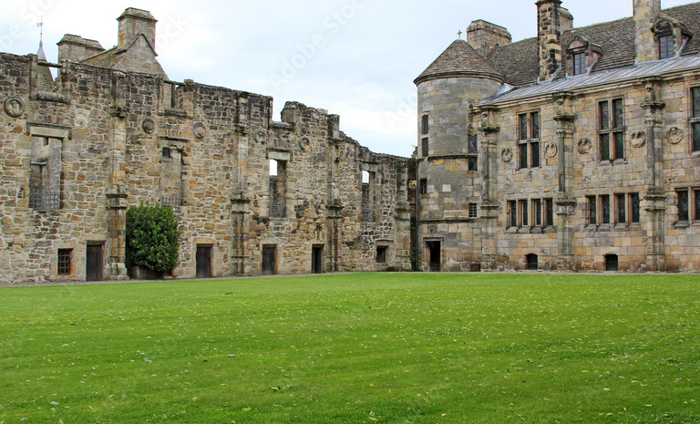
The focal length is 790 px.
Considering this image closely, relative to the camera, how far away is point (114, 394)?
25.6ft

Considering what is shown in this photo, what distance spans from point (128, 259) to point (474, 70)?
19.4 m

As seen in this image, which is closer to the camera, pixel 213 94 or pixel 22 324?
pixel 22 324

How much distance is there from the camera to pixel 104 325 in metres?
13.0

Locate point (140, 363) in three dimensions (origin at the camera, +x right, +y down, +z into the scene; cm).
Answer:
(-245, 177, 942)

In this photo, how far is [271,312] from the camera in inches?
591

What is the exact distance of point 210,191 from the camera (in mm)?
35261

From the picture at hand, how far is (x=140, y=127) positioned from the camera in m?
33.0

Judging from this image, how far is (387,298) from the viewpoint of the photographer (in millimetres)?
18019

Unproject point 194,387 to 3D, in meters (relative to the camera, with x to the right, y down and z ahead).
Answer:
(-1.57, 1.77, 8.14)

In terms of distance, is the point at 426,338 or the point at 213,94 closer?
the point at 426,338

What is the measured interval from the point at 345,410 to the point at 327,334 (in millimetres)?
4518

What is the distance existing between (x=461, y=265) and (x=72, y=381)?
32.7 metres

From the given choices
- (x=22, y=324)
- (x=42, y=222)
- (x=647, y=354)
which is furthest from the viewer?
(x=42, y=222)

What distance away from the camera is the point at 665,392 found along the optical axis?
25.0ft

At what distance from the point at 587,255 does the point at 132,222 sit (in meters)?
19.5

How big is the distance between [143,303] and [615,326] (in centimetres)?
1033

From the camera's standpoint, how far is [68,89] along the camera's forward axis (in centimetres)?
3109

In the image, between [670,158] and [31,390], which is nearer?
[31,390]

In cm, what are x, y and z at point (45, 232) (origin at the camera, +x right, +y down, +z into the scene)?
(-1155, 79, 3043)

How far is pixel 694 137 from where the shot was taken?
31671 mm

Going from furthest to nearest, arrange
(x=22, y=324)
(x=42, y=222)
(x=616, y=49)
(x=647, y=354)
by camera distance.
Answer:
(x=616, y=49), (x=42, y=222), (x=22, y=324), (x=647, y=354)

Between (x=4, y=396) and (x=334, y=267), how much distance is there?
31889mm
